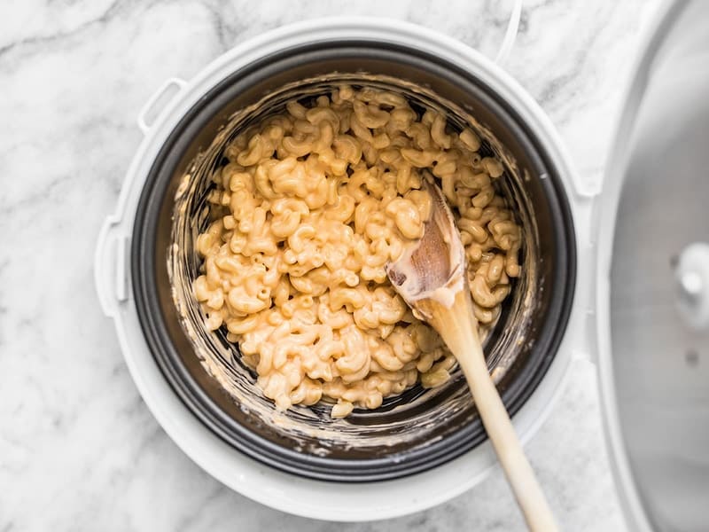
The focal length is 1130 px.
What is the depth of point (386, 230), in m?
0.576
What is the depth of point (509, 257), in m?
0.566
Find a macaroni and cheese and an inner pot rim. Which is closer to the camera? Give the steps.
Macaroni and cheese: at (344, 243), depth ≈ 57.9 cm
Inner pot rim: at (259, 443), depth ≈ 51.8 cm
Compare the depths: 51.8 < 57.9
Closer to the camera: inner pot rim
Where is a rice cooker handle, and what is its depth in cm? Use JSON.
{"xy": [111, 267], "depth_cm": 52.5}
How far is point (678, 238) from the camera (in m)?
0.417
